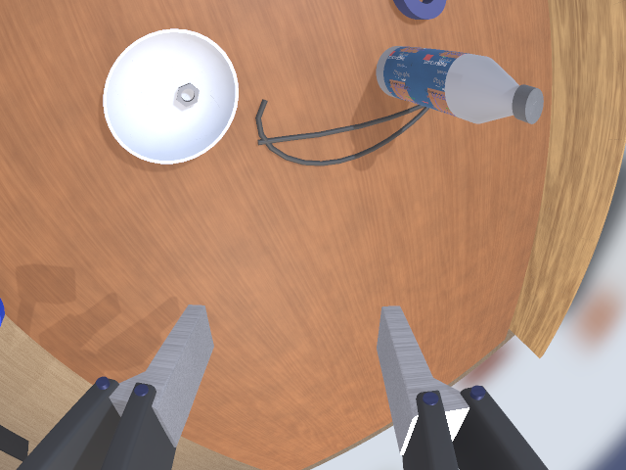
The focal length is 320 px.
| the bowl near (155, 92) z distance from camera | 250 mm |
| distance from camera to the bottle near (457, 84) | 231 mm |
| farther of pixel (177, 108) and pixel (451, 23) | Pixel (451, 23) |
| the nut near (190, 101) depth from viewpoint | 260 mm |
